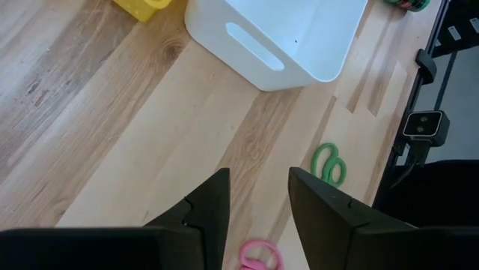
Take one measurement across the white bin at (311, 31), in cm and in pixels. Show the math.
True size ≈ 13.3 cm
Edge pixels: (203, 45), (349, 45)
Size in the image = 349 − 203 = 146 px
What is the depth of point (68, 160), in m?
0.184
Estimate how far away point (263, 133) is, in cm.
26.4
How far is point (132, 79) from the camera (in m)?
0.208
